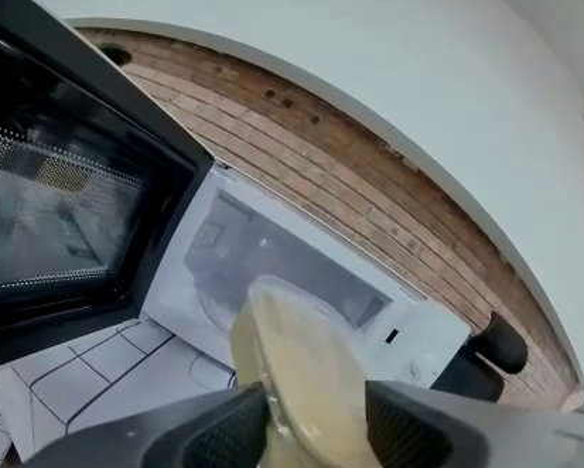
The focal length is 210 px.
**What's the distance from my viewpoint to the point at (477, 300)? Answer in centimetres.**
It's about 69.4 centimetres away.

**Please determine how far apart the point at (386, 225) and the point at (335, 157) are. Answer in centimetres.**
It's about 29.3 centimetres.

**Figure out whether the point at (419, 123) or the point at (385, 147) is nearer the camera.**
The point at (419, 123) is the nearer one.

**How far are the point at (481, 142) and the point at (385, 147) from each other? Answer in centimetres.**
Straight line: 34.8 centimetres.

